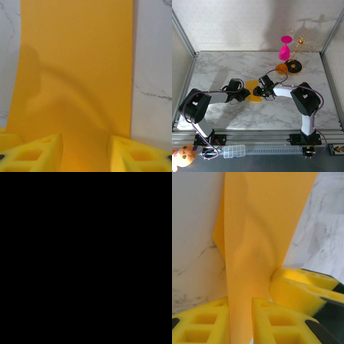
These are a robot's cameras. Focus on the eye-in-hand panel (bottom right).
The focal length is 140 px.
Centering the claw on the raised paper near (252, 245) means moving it 0.7 centimeters right and 2.9 centimeters up.
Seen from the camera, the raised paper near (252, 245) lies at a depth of 10.8 centimeters.
